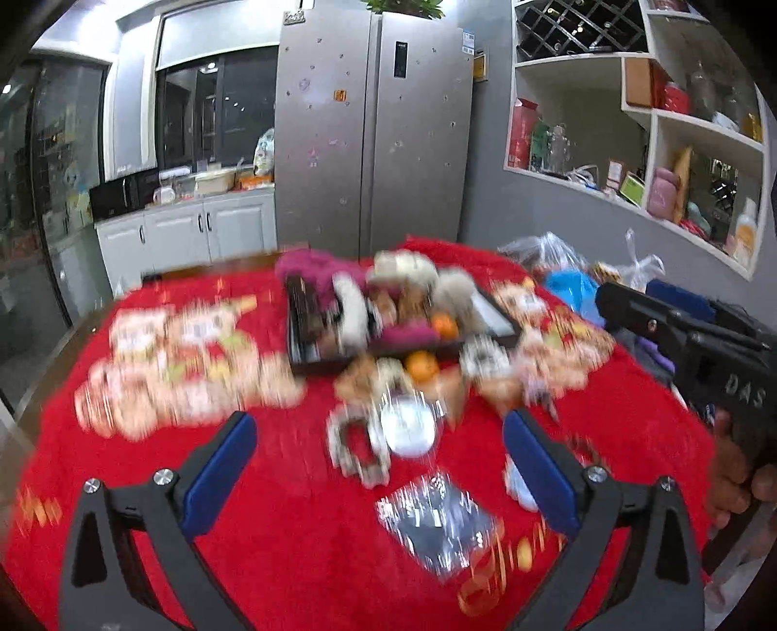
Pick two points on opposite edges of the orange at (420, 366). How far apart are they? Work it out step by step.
True span ~ 3.7 cm
Endpoints: (407, 373), (435, 359)
Span in pixels = sqrt((435 - 407)**2 + (373 - 359)**2) = 31 px
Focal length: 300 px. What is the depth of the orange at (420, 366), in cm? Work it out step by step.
Distance from the camera = focal length * true span / span in pixels = 300 * 3.7 / 31 = 35.8 cm
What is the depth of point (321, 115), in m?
1.011
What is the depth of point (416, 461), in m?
0.256
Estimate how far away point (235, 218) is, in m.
1.514
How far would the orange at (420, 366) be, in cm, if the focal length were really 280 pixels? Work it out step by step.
Distance from the camera = focal length * true span / span in pixels = 280 * 3.7 / 31 = 33.4 cm
